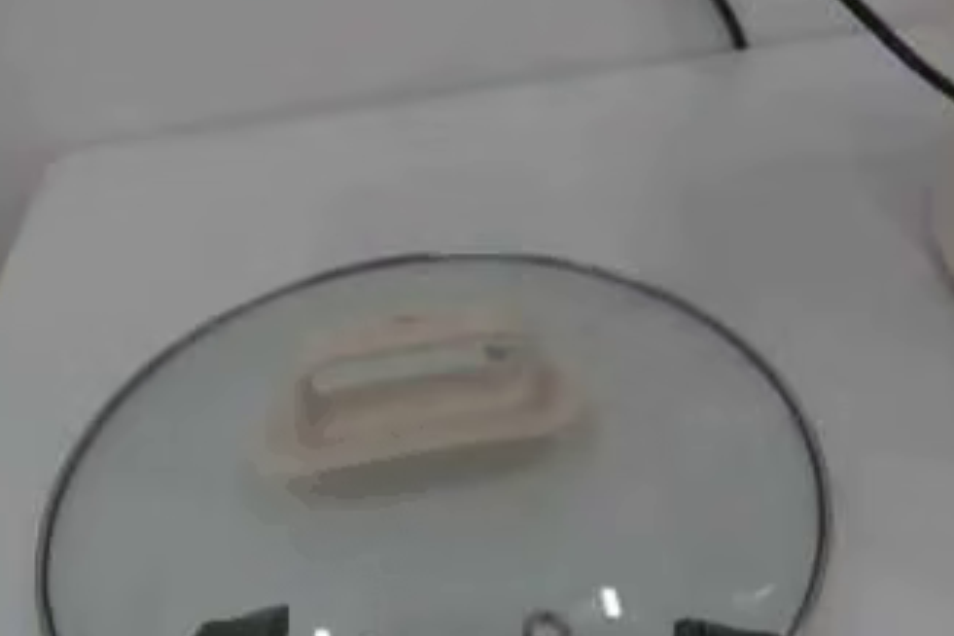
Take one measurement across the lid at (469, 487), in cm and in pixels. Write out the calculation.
Actual size ≈ 28.0 cm
Endpoints: (56, 487), (824, 487)
Size in pixels = 824 - 56 = 768 px
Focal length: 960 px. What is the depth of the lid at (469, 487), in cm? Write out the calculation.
Distance from the camera = focal length · actual size / size in pixels = 960 · 28.0 / 768 = 35.0 cm
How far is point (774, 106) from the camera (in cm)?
55.7
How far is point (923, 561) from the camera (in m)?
0.306
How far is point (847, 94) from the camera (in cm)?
56.1
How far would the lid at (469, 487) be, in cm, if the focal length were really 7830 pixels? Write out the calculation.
Distance from the camera = focal length · actual size / size in pixels = 7830 · 28.0 / 768 = 285.5 cm
